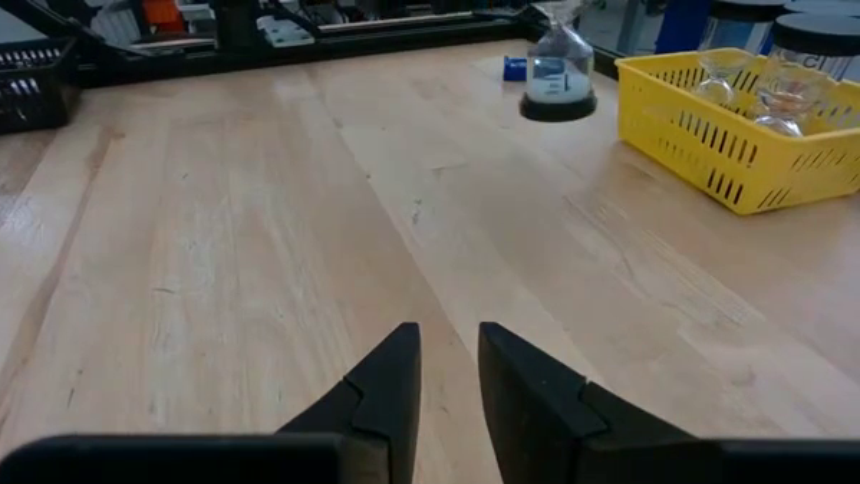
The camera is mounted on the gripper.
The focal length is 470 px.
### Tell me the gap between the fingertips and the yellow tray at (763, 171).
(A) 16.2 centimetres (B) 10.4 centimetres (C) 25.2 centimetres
(C) 25.2 centimetres

